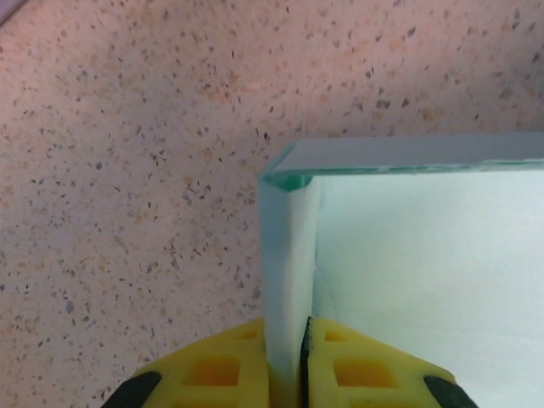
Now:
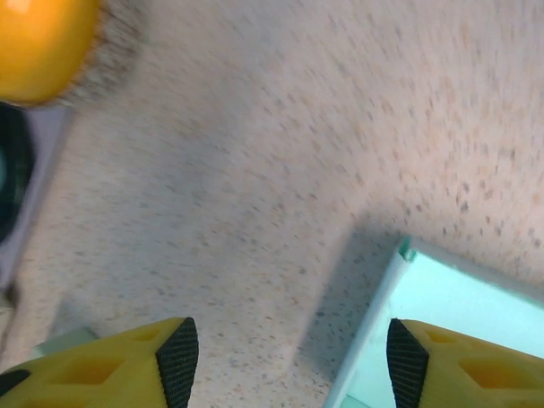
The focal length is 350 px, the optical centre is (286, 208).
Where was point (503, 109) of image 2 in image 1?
out of view
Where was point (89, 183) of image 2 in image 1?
[25, 98]
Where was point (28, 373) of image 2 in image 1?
on the gripper
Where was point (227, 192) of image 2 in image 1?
[243, 200]
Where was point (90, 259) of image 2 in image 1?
out of view
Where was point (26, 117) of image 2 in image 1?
out of view
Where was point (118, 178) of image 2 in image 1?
[76, 110]
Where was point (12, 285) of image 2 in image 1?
out of view
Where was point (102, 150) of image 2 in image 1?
[68, 58]
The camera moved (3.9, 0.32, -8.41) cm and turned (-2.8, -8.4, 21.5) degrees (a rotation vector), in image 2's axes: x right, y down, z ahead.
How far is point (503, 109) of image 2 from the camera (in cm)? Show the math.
In image 1: out of view, so can't triangulate
Estimated depth ≈ 16.1 cm
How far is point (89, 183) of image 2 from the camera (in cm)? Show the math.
In image 1: (25, 98)
Lens distortion: small
Corrected for the turn = (25, 98) rotated by (2.8, 8.4, -21.5) degrees = (72, 177)
Shift in x = 72 - 89 = -17 px
Pixels from centre = 72 - 286 = -214 px
Depth = (focal length * move right - pixels from centre * move ahead) / shift = (350 * 3.9 - (-214) * (-8.41)) / (-17) = (1365 - 1799.74) / (-17) = -434.74 / (-17) = 25.6 cm
